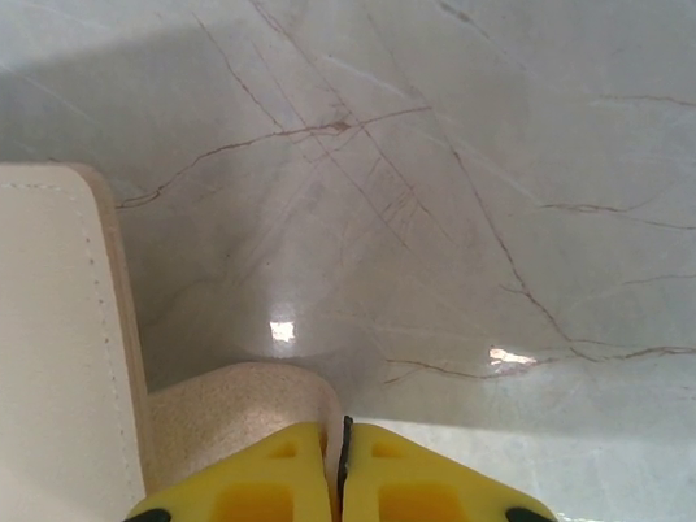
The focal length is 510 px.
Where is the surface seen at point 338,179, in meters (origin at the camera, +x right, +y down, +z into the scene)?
(-0.002, -0.014, 0.086)

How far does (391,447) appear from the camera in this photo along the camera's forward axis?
0.264 ft

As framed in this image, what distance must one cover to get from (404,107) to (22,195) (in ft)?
0.191

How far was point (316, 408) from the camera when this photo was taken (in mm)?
100

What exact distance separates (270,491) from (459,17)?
0.073m

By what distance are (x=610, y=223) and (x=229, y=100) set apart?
65mm

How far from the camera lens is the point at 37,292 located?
0.076 meters

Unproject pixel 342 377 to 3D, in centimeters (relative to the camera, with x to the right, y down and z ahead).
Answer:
(-0.1, 2.3, 10.0)

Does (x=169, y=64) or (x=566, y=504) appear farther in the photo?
(x=566, y=504)

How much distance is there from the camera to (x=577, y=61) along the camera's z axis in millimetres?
74

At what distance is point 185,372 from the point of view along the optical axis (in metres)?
0.105

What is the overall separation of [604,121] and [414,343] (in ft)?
0.157

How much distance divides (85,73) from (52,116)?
11 millimetres

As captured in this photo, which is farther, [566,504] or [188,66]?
[566,504]

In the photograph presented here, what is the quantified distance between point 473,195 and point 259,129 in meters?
0.037

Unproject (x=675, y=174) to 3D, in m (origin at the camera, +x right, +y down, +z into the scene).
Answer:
(0.049, -0.013, 0.078)

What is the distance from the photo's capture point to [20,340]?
81mm

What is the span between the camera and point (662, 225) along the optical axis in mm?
81

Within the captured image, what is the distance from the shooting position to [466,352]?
0.309ft

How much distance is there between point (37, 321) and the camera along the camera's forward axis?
78mm
